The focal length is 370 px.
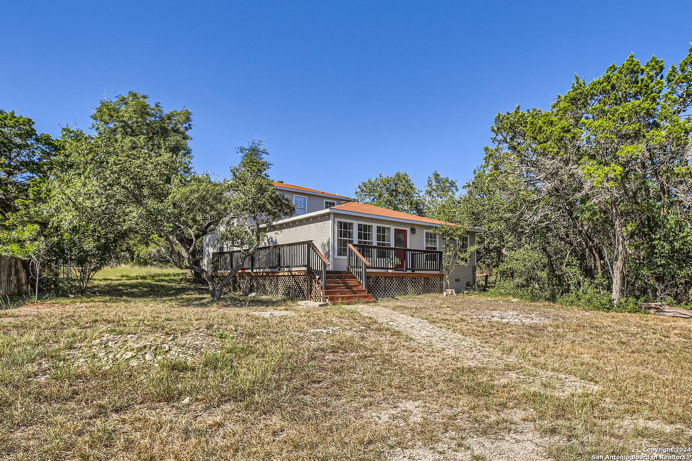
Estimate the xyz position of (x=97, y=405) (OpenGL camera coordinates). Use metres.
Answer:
(-2.57, -1.81, -3.83)

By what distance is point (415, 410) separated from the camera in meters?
3.91

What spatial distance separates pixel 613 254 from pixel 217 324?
13146 mm

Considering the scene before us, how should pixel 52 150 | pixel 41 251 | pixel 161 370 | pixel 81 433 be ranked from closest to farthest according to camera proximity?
pixel 81 433 < pixel 161 370 < pixel 41 251 < pixel 52 150

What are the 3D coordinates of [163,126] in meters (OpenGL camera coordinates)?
(-10.81, 6.16, -22.00)

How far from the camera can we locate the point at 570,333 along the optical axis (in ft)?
26.5

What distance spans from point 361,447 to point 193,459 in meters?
1.34

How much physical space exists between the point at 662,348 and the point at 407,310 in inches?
226

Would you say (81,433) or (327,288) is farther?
(327,288)

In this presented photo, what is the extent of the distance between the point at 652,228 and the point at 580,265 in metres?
3.35

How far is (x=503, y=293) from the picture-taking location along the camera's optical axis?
631 inches

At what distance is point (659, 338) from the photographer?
7.67 m

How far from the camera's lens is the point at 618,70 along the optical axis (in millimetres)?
11375

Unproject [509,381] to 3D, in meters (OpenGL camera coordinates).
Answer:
(2.13, -1.96, -4.84)

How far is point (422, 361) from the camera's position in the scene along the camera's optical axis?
5.75 metres

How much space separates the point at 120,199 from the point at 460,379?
33.3 ft

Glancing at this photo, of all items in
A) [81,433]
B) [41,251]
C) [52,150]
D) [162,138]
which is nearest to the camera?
[81,433]

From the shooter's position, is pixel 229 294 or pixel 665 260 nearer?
pixel 665 260

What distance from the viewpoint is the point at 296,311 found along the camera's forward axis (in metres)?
10.1

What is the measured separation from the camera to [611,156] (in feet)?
37.1

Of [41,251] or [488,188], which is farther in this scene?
[488,188]

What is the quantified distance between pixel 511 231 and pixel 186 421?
15.9 metres

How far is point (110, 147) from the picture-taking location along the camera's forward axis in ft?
42.1
